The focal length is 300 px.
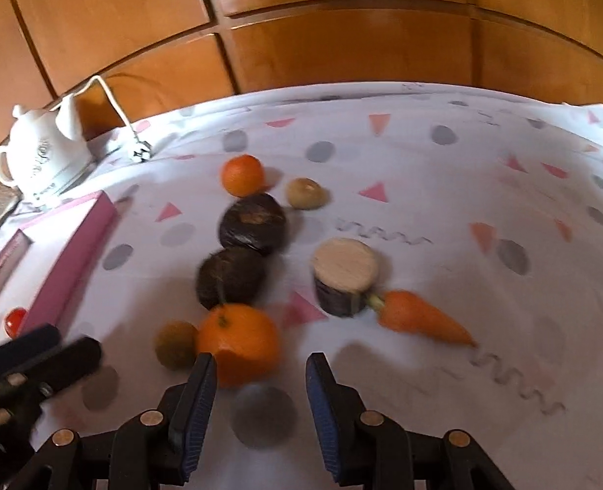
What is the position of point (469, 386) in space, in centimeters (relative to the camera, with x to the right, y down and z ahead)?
(8.5, 6.5, 12.0)

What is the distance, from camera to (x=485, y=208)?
21.2cm

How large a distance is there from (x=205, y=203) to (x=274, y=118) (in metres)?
0.184

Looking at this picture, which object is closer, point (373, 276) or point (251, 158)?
point (373, 276)

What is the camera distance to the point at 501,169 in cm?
25.4

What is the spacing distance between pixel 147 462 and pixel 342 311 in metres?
0.122

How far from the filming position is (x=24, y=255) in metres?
0.277

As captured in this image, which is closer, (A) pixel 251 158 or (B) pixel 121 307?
(B) pixel 121 307

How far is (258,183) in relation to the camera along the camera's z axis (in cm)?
25.4

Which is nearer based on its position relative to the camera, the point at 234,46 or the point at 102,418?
the point at 102,418

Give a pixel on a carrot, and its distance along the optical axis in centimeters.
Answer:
(420,318), 14.1 centimeters

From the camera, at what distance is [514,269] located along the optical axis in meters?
0.166

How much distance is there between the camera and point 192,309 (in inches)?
6.96

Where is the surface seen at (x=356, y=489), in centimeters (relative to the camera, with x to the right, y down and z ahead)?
(2.7, 9.8, 9.3)

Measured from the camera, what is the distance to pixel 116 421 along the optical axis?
12.0 centimetres

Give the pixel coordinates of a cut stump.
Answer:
(343,276)

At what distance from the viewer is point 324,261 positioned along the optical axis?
160 mm

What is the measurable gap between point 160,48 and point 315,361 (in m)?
0.520

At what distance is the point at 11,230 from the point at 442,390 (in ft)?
2.149
